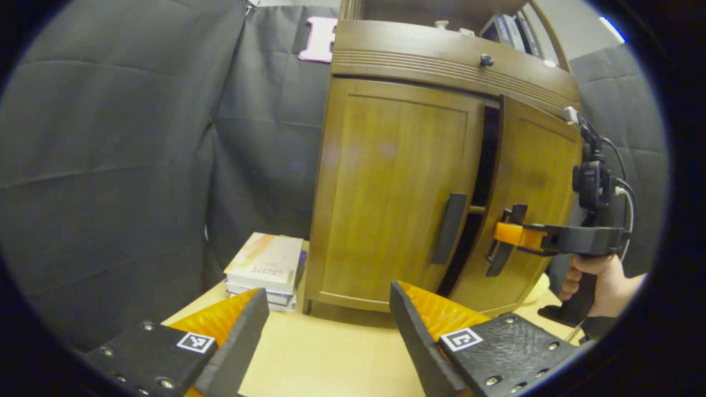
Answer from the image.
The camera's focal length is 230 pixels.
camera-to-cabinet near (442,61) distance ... 332 millimetres
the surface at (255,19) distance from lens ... 758 millimetres
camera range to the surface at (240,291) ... 515 millimetres
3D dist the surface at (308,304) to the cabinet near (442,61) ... 680 millimetres
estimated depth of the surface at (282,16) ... 781 millimetres
